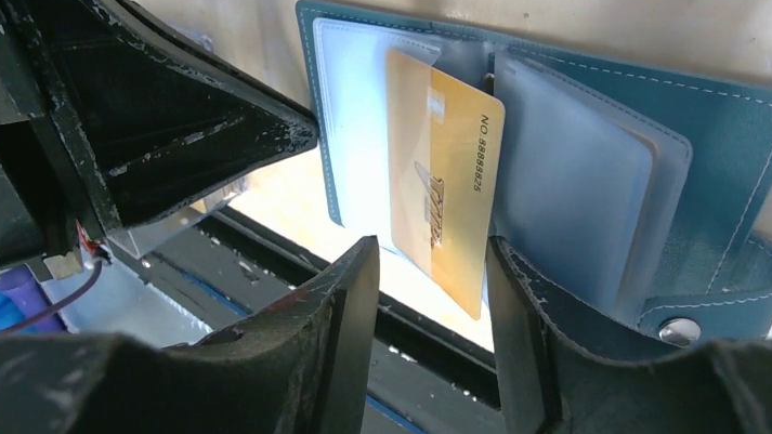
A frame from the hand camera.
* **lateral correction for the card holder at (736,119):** right
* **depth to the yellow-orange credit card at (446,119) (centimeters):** 14.4
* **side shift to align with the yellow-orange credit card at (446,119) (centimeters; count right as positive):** +0.4
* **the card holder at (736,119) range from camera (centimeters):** 11.2
